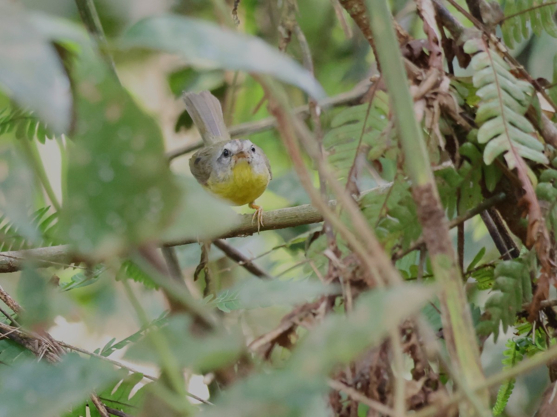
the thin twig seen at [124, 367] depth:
0.615 m
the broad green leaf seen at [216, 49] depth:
0.416 m
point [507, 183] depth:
0.588 m
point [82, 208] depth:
0.426 m
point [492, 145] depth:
0.556 m
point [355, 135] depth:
0.597 m
